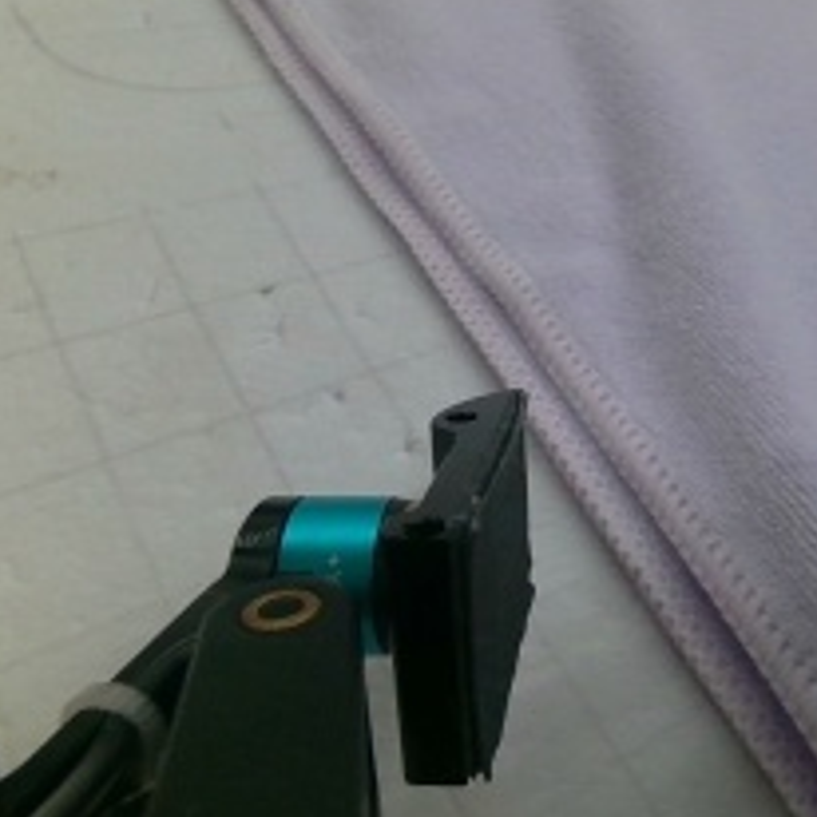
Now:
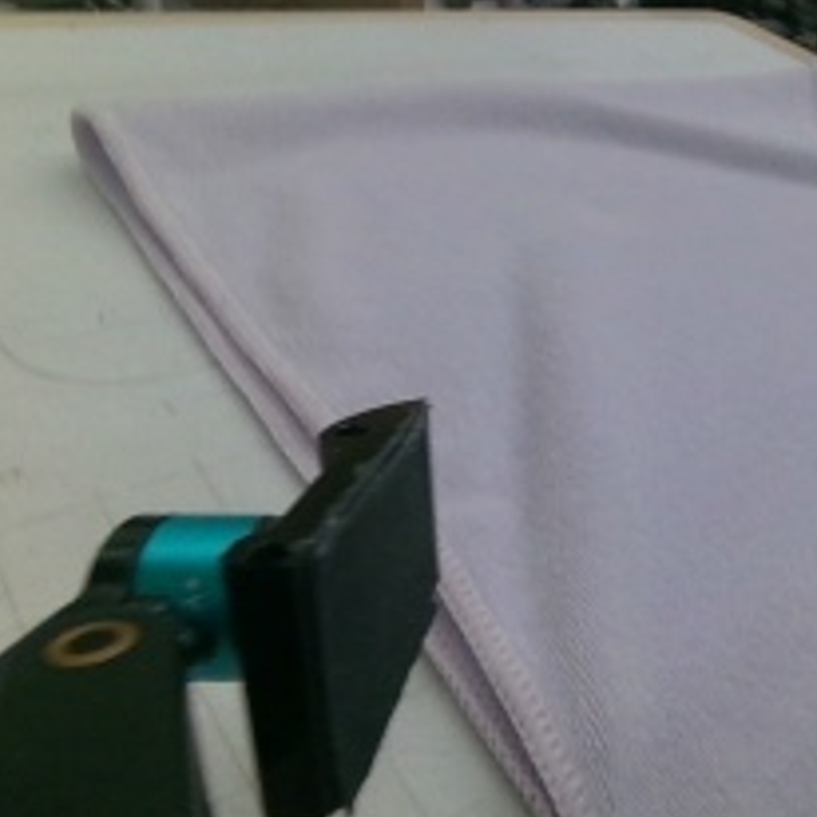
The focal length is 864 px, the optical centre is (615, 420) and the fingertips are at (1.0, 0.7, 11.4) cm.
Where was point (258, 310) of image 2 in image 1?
[327, 18]
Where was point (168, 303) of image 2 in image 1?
[223, 7]
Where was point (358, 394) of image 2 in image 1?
[444, 116]
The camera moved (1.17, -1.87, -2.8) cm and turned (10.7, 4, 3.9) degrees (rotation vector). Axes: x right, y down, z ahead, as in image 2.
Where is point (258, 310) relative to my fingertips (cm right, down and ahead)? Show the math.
Same point in image 1: (327, 18)
Lens distortion: small
With the camera's turn undone = (327, 18) rotated by (-10.7, -4, -3.9) degrees = (258, 214)
Disparity in y = 214 − 310 = -96 px
Pixels from centre = 214 − 420 = -206 px
Depth = (focal length × move down − pixels from centre × move ahead) / disparity = (864 × (-1.87) − (-206) × (-2.8)) / (-96) = (-1615.68 − 576.8) / (-96) = -2192.48 / (-96) = 22.8 cm
Right of the camera = (x − centre x) × depth / focal length = (258 − 615) × 22.8 / 864 = -9.4 cm
Down from the camera = (y − centre y) × depth / focal length = (310 − 420) × 22.8 / 864 = -2.9 cm
From the fingertips = (right, down, depth) − fingertips = (-9.4, -2.9, 22.8) − (1.0, 0.7, 11.4) = (-10.4, -3.6, 11.4) cm
Is that point where the fingertips would close? no
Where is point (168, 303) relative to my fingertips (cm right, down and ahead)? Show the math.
Same point in image 1: (223, 7)
Lens distortion: small
With the camera's turn undone = (223, 7) rotated by (-10.7, -4, -3.9) degrees = (155, 208)
Disparity in y = 208 − 303 = -95 px
Pixels from centre = 208 − 420 = -212 px
Depth = (focal length × move down − pixels from centre × move ahead) / disparity = (864 × (-1.87) − (-212) × (-2.8)) / (-95) = (-1615.68 − 593.6) / (-95) = -2209.28 / (-95) = 23.3 cm
Right of the camera ≈ -12.2 cm
Down from the camera ≈ -3.2 cm
From the fingertips = (right, down, depth) − fingertips = (-12.2, -3.2, 23.3) − (1.0, 0.7, 11.4) = (-13.2, -3.9, 11.9) cm
Is that point where the fingertips would close? no
